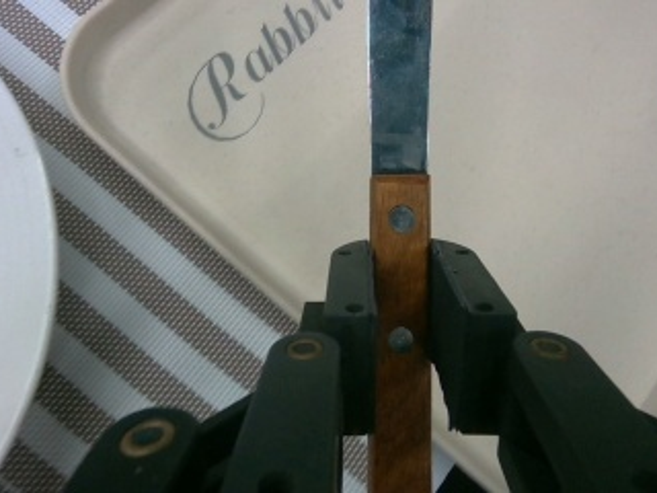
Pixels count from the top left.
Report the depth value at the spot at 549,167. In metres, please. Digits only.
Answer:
0.186
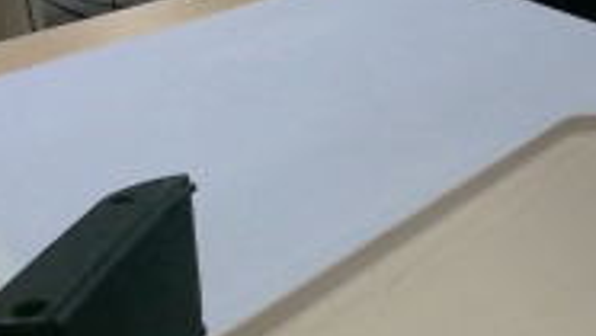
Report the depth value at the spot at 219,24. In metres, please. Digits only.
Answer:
0.579
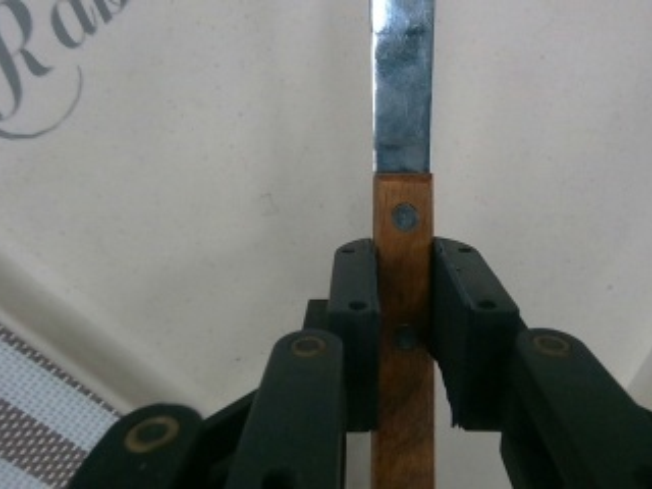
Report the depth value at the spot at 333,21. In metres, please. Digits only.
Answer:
0.140
